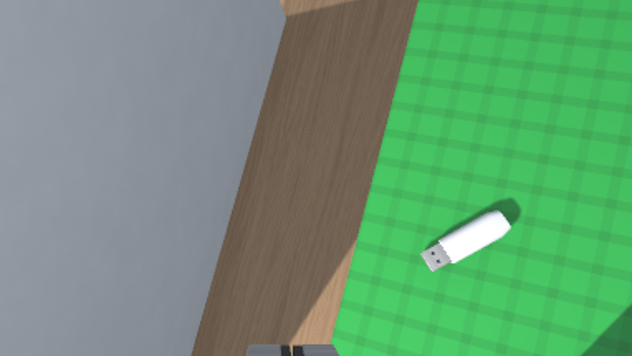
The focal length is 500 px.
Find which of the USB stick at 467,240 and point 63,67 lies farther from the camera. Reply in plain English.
point 63,67
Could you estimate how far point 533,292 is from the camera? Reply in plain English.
Roughly 0.290 meters.
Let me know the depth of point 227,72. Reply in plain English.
Somewhere near 0.936 meters.
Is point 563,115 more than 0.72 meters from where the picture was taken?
no
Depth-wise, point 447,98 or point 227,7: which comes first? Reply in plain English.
I'd say point 447,98.
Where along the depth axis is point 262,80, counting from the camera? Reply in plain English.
1.128 meters.
